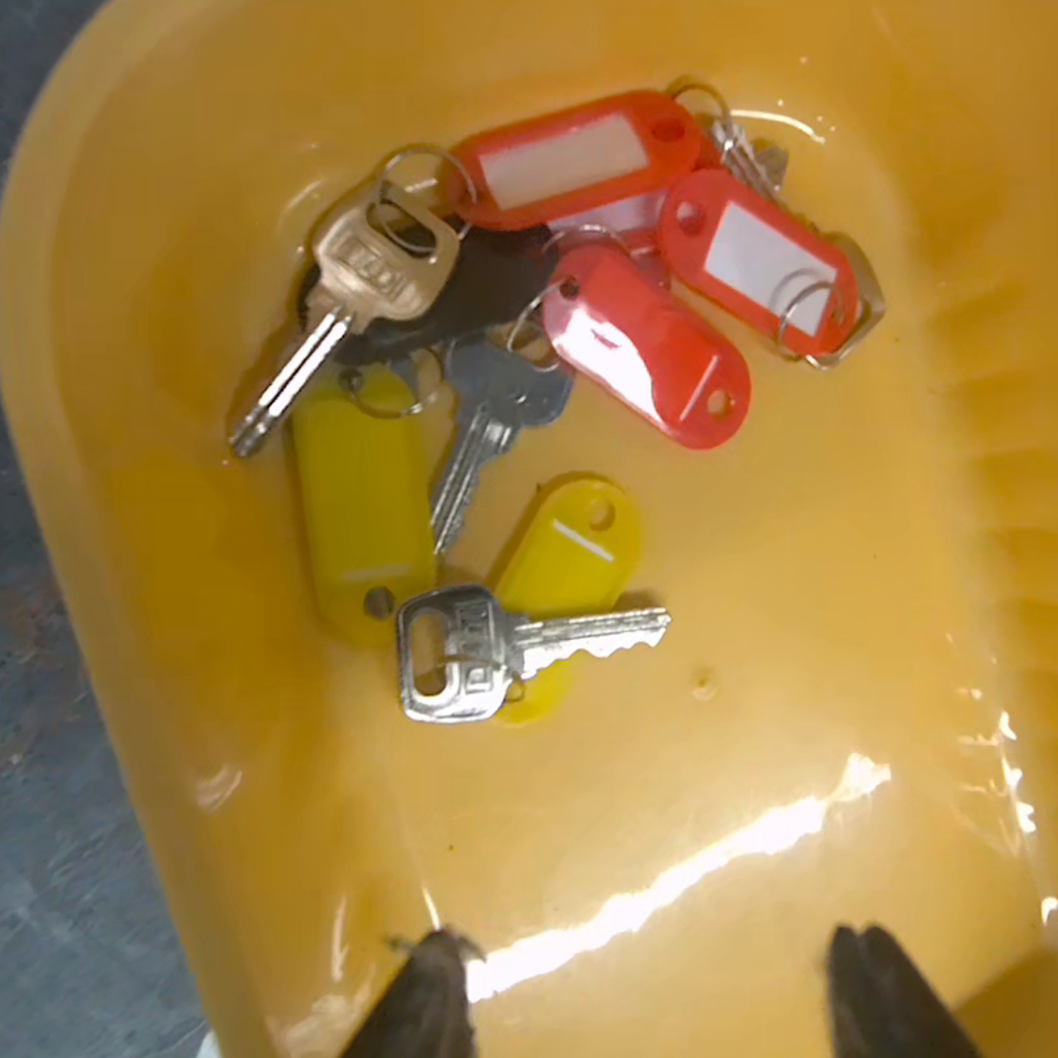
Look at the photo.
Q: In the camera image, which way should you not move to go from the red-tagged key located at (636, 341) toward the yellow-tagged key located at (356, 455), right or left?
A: right
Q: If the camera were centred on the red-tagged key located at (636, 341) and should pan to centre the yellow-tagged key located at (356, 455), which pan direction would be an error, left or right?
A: right
